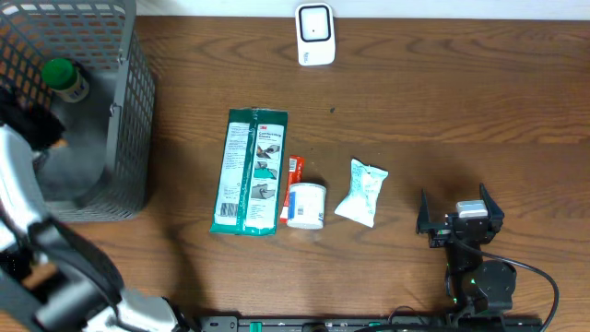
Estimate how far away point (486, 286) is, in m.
0.589
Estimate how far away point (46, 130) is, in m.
0.722
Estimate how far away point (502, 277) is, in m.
0.594
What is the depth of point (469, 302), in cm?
64.5
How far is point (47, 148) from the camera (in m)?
0.734
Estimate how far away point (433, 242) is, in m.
0.726
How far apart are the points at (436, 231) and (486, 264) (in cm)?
11.1
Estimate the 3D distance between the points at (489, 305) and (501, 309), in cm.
3.5
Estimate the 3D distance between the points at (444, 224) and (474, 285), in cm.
12.2
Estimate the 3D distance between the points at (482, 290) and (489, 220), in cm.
17.0
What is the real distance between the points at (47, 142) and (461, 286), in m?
0.730
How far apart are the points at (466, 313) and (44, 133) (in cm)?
74.5
